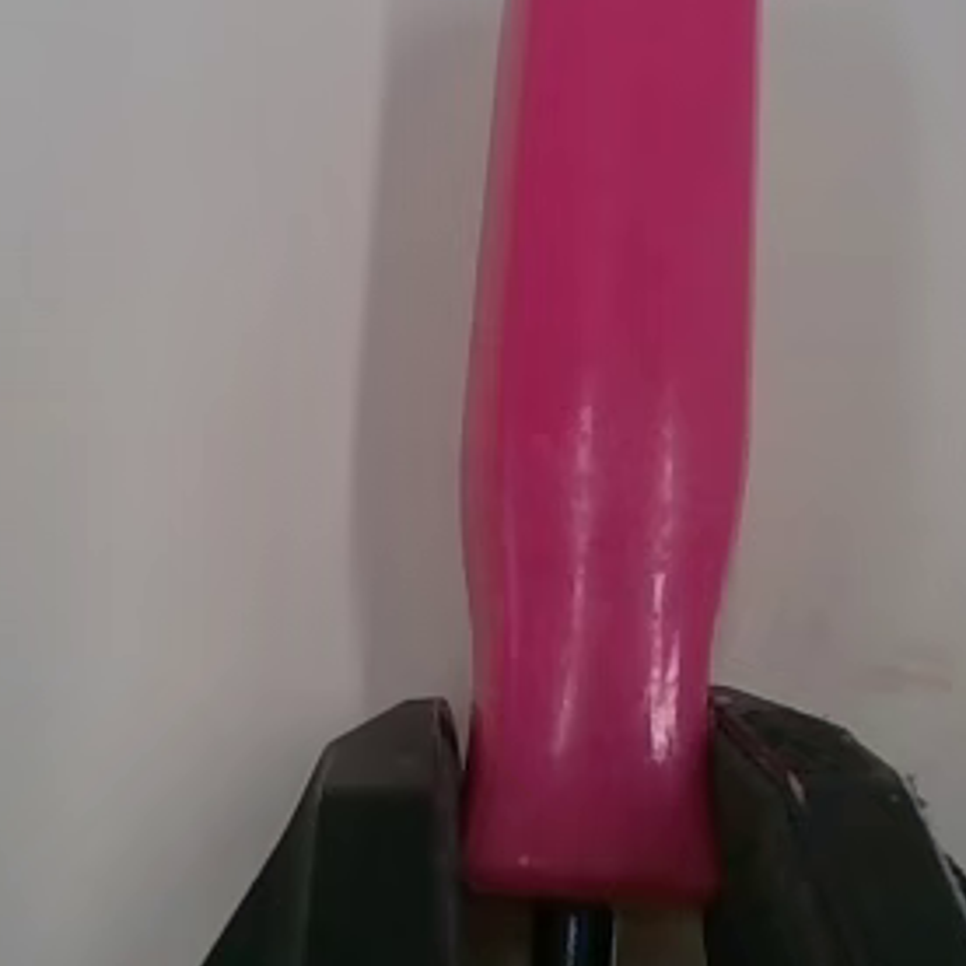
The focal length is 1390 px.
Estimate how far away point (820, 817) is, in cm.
7.4
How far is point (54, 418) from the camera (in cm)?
11.4
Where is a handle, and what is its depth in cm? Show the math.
Location: (610, 362)
Endpoints: (475, 353), (748, 364)
Size in pixels = √((748 - 475)² + (364 - 353)²) = 273 px
Real size ≈ 1.9 cm
Distance = focal length · real size / size in pixels = 1390 · 1.9 / 273 = 9.7 cm
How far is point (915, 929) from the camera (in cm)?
6.7
